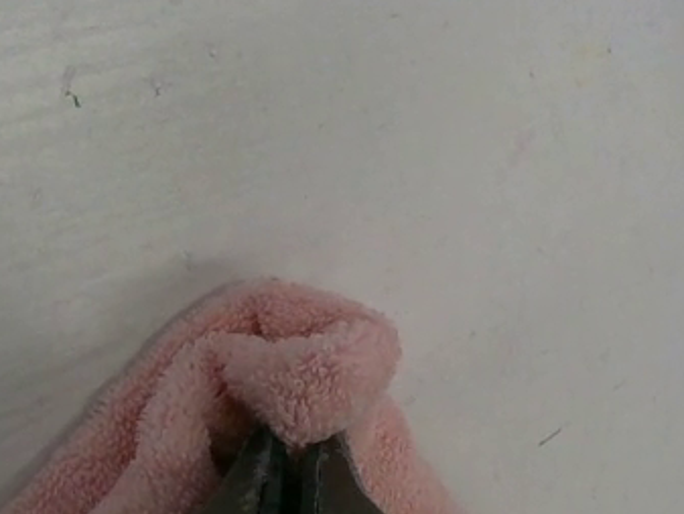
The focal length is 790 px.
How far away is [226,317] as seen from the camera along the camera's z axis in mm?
158

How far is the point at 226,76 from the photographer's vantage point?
0.164 m

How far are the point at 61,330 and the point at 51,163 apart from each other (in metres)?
0.030

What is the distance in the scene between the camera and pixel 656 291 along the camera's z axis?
254 millimetres

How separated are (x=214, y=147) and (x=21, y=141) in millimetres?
38

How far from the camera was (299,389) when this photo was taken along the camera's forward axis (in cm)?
13.1

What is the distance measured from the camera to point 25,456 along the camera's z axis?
14.2 centimetres

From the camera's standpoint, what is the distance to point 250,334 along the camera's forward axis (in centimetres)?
15.9

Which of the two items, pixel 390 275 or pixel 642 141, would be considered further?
pixel 642 141

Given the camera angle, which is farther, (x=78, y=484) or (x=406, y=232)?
(x=406, y=232)

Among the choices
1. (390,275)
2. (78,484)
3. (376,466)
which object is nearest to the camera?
(78,484)

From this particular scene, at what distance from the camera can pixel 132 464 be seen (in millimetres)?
137

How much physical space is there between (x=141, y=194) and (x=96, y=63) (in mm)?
25

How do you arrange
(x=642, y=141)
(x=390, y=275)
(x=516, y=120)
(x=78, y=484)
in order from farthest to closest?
(x=642, y=141), (x=516, y=120), (x=390, y=275), (x=78, y=484)

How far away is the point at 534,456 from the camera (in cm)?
22.2

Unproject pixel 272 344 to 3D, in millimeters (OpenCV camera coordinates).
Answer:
(-12, 16, 141)

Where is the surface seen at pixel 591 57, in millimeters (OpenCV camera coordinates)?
(72, -57, 232)

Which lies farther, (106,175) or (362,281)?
(362,281)

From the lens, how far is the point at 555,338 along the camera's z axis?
0.740ft

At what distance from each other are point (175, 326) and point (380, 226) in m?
0.056

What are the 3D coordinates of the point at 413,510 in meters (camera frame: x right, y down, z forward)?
(0.015, 0.055, 0.170)

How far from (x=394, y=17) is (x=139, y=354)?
0.098m

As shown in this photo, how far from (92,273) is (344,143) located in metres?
0.064
